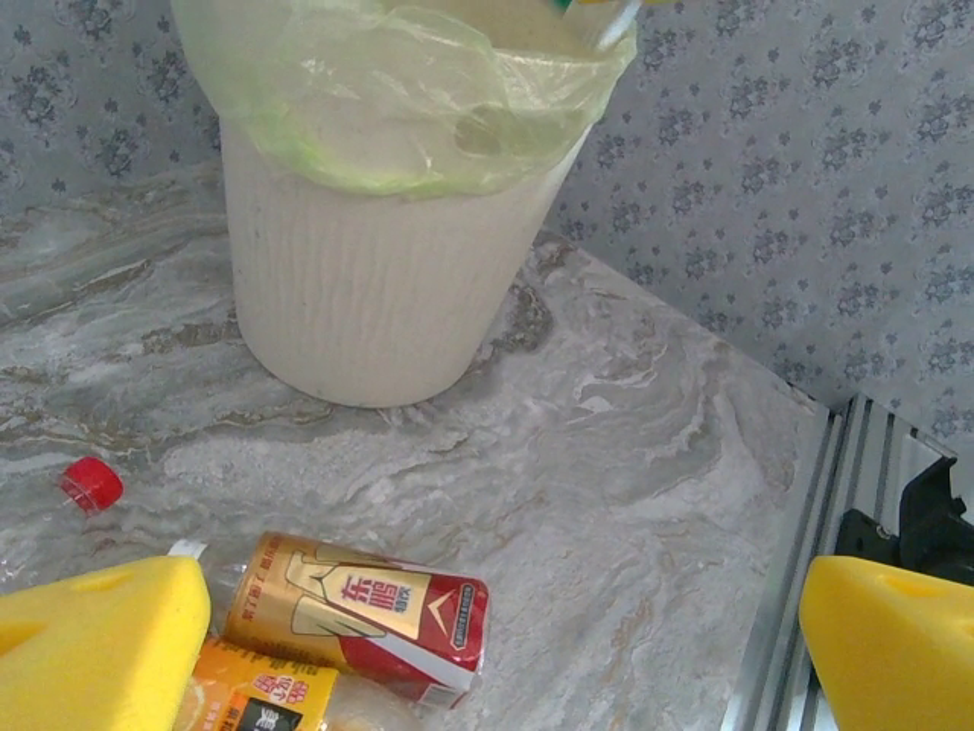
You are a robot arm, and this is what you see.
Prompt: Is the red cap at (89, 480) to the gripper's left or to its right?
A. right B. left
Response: B. left

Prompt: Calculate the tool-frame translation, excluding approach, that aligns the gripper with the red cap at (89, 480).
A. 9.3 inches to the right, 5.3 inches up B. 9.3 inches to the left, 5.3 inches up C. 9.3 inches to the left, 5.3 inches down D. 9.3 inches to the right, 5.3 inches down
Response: C. 9.3 inches to the left, 5.3 inches down

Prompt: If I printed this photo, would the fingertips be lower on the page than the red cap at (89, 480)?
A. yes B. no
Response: A. yes

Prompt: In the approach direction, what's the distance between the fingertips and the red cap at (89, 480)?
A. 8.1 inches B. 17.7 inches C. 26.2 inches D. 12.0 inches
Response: A. 8.1 inches

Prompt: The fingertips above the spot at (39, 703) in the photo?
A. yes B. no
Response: A. yes

